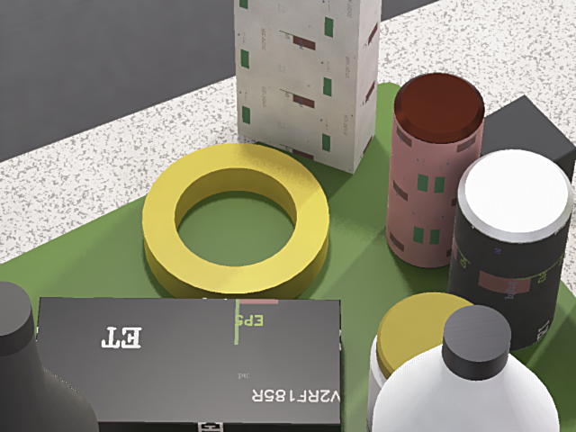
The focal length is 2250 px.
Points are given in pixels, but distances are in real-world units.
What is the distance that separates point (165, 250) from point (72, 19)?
0.530 metres

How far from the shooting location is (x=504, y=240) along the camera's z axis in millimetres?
1263

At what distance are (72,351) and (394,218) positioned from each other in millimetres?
213

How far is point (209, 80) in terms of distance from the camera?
200.6 cm

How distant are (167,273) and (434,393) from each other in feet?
1.244

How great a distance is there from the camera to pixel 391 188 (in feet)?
4.443

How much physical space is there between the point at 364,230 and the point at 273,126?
0.298 feet

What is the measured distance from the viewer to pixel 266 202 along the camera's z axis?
1426 millimetres

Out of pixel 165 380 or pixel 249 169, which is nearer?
pixel 165 380

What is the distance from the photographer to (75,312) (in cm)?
133.1

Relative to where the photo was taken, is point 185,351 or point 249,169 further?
point 249,169

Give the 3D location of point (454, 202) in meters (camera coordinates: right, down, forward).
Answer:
(0.099, -0.008, 1.340)

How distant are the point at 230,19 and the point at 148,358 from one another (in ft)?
2.268

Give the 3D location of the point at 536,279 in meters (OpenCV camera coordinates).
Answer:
(0.144, 0.037, 1.298)

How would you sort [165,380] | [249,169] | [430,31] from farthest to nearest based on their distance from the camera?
[430,31], [249,169], [165,380]

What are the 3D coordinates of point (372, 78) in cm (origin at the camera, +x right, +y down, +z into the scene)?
(5.2, -8.5, 139.8)

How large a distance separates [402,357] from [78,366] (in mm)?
199

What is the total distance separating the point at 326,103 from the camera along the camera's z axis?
1.393 m

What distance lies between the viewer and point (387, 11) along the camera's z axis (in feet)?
6.718

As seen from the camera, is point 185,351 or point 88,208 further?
point 88,208

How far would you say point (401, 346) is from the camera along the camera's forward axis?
1.241m

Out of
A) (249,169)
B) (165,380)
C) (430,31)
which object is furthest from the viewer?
(430,31)

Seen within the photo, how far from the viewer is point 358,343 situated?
1.363 m
